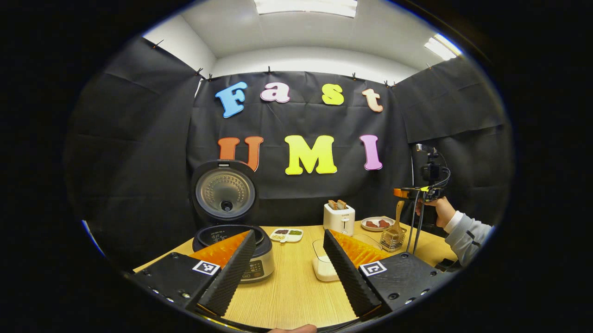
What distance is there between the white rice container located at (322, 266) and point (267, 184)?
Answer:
Approx. 678 millimeters
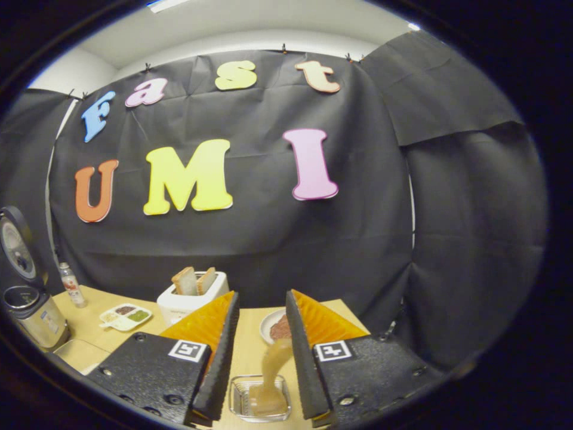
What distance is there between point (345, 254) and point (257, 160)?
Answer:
Approx. 515 millimeters
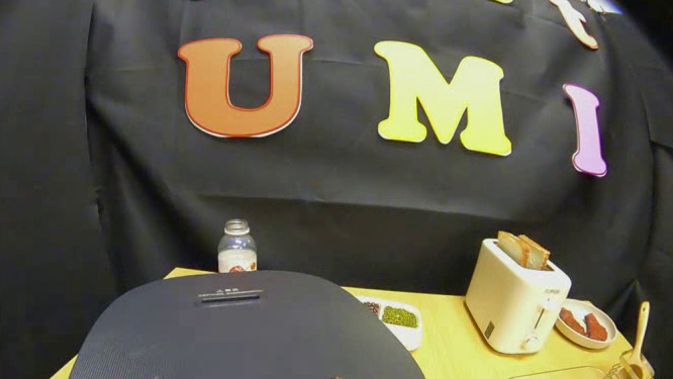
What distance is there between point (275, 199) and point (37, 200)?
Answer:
Approx. 566 millimeters
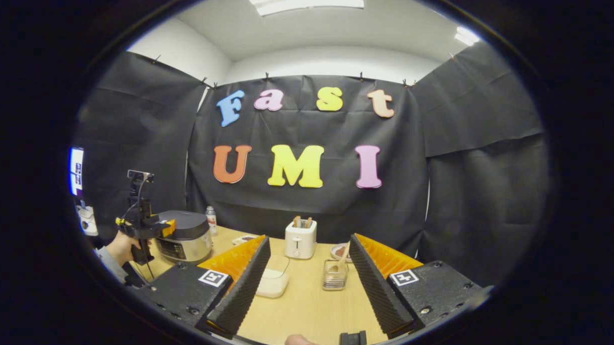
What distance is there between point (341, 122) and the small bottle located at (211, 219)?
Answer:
Approx. 1089 millimeters
